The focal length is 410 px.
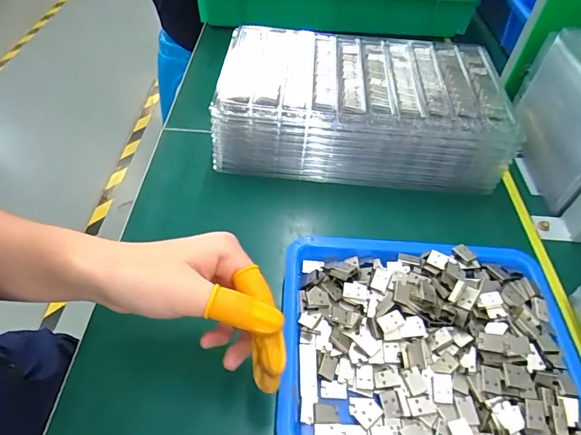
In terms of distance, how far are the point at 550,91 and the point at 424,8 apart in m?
0.253

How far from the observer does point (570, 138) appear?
431mm

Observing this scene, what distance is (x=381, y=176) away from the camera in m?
0.430

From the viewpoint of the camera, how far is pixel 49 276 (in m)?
0.251

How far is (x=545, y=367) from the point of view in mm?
289

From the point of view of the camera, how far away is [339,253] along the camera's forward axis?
35.6cm

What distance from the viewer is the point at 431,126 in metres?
0.392

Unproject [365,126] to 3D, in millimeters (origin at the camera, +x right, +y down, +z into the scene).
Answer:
(71, -87, 390)

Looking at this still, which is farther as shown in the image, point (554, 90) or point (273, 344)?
point (554, 90)

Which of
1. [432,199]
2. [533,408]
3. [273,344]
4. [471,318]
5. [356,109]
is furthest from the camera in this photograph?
[432,199]

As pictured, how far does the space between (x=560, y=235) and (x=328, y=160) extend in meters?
0.238

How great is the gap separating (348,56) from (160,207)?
0.272 m

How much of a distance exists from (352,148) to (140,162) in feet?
4.927

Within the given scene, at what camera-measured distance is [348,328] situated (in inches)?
12.39

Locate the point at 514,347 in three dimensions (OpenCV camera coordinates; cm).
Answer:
(16.0, 9.2, 29.1)

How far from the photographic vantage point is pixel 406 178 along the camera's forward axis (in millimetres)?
431

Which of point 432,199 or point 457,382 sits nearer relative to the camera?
point 457,382

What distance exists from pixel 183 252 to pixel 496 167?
325 mm

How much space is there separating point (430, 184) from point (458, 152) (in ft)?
0.148

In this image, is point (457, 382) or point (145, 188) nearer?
point (457, 382)

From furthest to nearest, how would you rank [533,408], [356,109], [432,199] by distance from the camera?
[432,199] > [356,109] > [533,408]

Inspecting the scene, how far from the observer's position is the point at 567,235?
1.304ft

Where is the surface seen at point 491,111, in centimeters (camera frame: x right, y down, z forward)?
(19.6, -10.3, 39.8)
